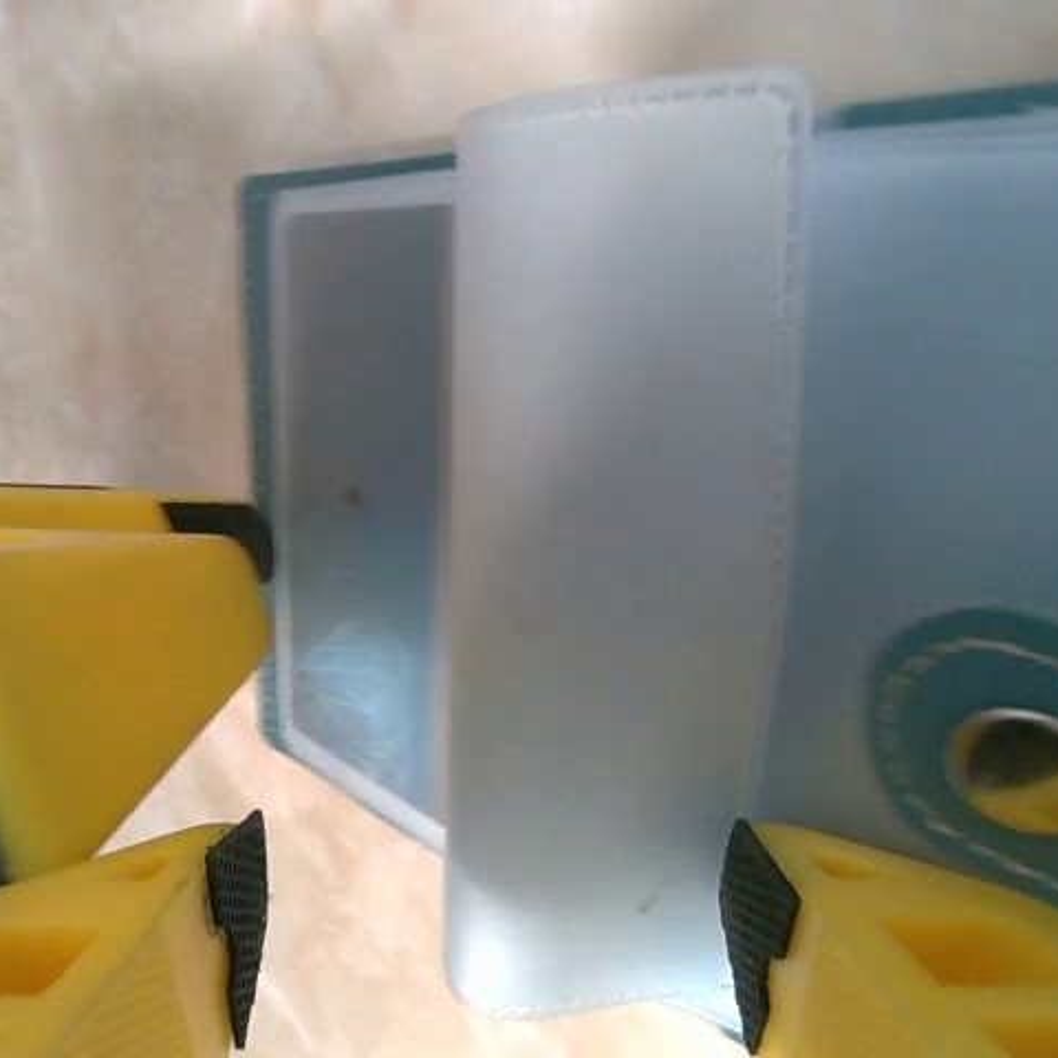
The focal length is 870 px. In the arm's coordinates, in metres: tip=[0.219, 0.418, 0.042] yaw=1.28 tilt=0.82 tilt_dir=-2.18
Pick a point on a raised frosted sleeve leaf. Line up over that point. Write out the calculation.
Raised frosted sleeve leaf: pixel (620, 554)
Spot straight below the gripper: (523, 848)
Gap right in the image ~ 0.007 m
Gap up in the image ~ 0.035 m
Image right, in the arm's axes = (cos(yaw), sin(yaw)) = (cos(1.28), sin(1.28)) = (0.287, 0.958)
Image up, in the arm's axes = (-sin(yaw), cos(yaw)) = (-0.958, 0.287)
Move = gap right * image right + gap up * image up = 0.007 * (0.287, 0.958) + 0.035 * (-0.958, 0.287) = (-0.032, 0.017) m
Goal = tip + move = (0.219, 0.418) + (-0.032, 0.017) = (0.187, 0.435) m
Distance to move = sqrt((-0.032)**2 + 0.017**2) = 0.036 m
Lined up to begin with (within 0.02 m)? 0.036 >= 0.02, so no
